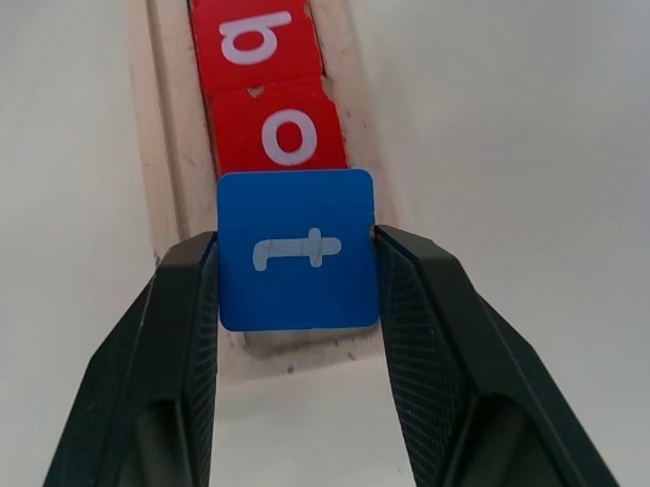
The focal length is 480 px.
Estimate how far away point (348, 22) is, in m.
0.13
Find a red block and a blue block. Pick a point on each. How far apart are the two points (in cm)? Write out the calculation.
Red block: at (253, 28), depth ≈ 12.8 cm
Blue block: at (297, 260), depth ≈ 9.4 cm
Offset across the image ≈ 5.9 cm
Depth offset = 12.8 - 9.4 = 3.4 cm
Total distance = sqrt(offset across the image^2 + depth offset^2) = sqrt(5.9^2 + 3.4^2) = 6.8 cm
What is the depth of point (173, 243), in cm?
12.2
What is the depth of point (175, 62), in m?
0.13
